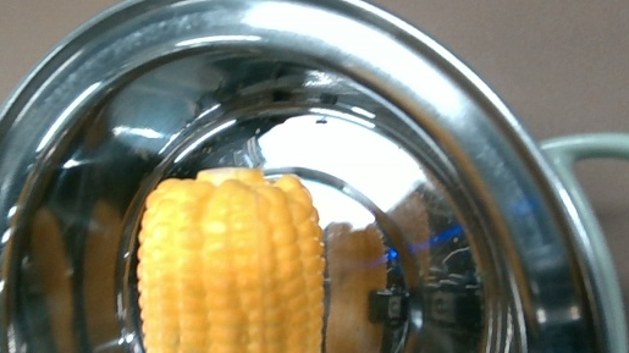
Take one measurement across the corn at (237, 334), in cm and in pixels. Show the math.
Actual span: about 4.8 cm
Opposite edges: (143, 334), (323, 334)
Span in pixels = 323 - 143 = 180 px
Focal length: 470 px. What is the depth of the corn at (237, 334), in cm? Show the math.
Depth = focal length * actual span / span in pixels = 470 * 4.8 / 180 = 12.5 cm
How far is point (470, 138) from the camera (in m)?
0.124
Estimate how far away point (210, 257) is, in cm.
11.5
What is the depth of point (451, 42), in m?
0.250
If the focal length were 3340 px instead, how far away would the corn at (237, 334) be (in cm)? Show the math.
Depth = focal length * actual span / span in pixels = 3340 * 4.8 / 180 = 89.1 cm
